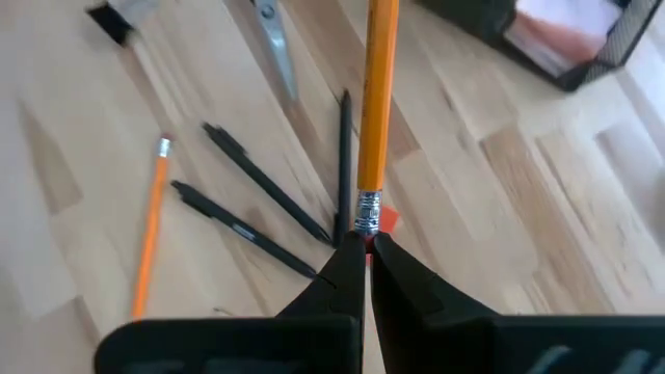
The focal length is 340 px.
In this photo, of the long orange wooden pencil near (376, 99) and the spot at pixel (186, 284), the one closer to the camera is the long orange wooden pencil near (376, 99).
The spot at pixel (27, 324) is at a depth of 269 mm.
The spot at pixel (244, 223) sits 274 mm from the camera.
